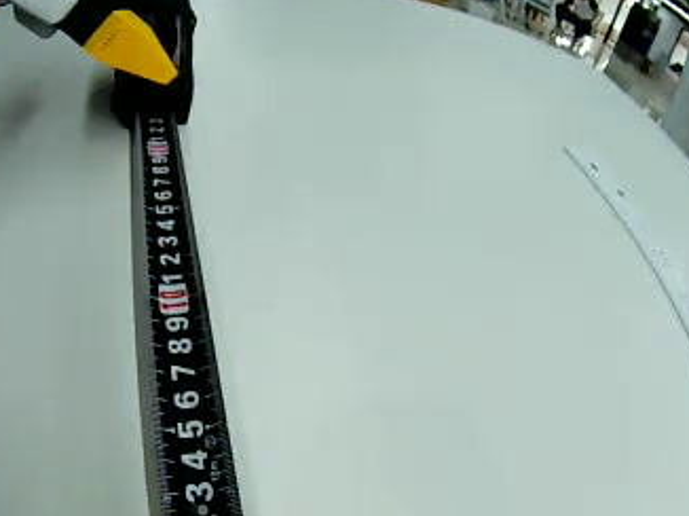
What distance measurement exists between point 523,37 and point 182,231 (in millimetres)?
847

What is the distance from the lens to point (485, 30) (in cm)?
66.4

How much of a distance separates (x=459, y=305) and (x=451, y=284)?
0.040 feet

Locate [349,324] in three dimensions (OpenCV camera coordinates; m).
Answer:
(0.002, 0.027, 0.181)

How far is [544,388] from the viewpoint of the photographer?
0.628 feet

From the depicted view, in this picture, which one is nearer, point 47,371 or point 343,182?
point 47,371

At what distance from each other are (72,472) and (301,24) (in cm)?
45.0

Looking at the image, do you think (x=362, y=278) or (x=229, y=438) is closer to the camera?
(x=229, y=438)

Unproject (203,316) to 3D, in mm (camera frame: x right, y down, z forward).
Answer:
(-50, 21, 154)

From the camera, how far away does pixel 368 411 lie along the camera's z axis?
15.8cm

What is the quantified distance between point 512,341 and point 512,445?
52 mm

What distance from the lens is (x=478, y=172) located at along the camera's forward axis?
29.7cm

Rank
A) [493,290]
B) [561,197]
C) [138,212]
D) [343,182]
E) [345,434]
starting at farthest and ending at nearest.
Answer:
[561,197], [343,182], [493,290], [138,212], [345,434]

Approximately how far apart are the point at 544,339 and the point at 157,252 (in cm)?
18.7

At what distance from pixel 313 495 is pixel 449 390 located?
7.2cm

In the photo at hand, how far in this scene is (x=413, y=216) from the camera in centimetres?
24.1

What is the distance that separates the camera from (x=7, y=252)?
0.523 feet

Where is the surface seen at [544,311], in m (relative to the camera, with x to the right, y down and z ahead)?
(0.109, 0.023, 0.225)

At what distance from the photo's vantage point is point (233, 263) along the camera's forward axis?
18.6 centimetres

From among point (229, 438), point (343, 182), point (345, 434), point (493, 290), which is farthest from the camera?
point (343, 182)

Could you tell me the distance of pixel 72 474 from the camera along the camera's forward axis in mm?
111

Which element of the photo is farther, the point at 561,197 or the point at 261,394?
the point at 561,197

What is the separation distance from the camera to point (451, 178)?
0.279 metres
